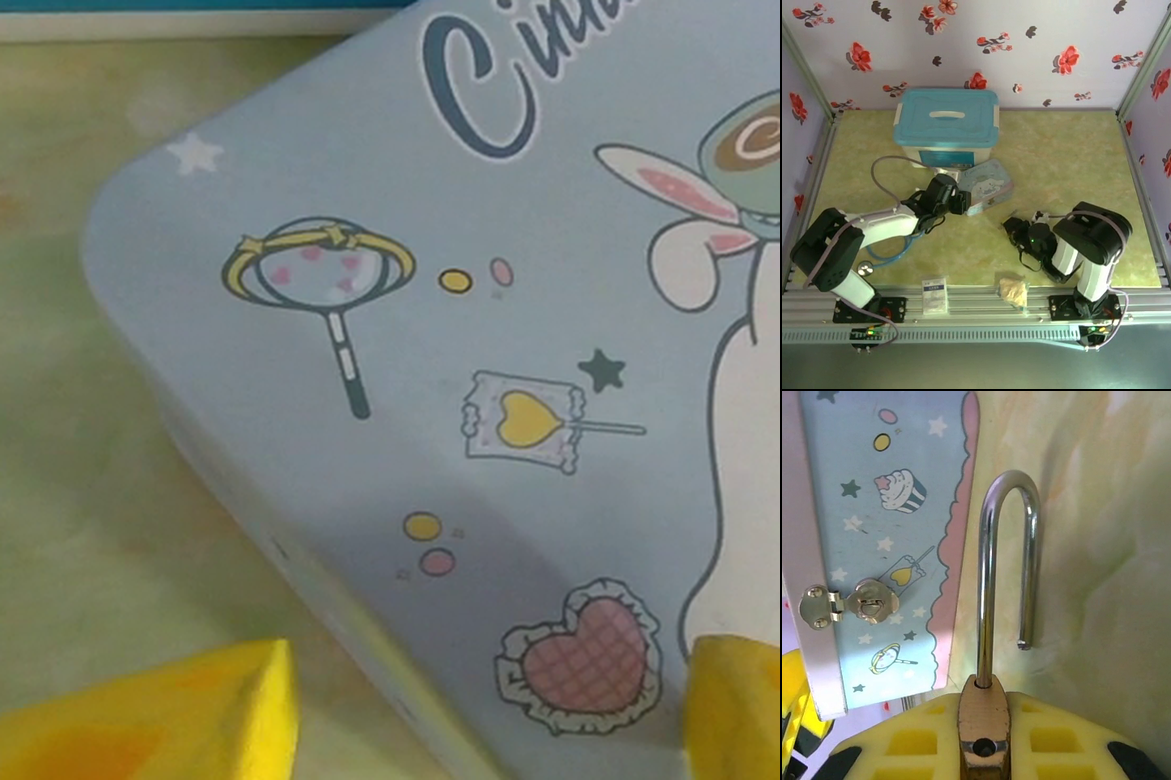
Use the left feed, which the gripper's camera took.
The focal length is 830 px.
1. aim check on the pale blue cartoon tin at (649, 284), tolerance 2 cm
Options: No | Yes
No
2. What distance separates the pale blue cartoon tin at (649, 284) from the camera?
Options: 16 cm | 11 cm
11 cm
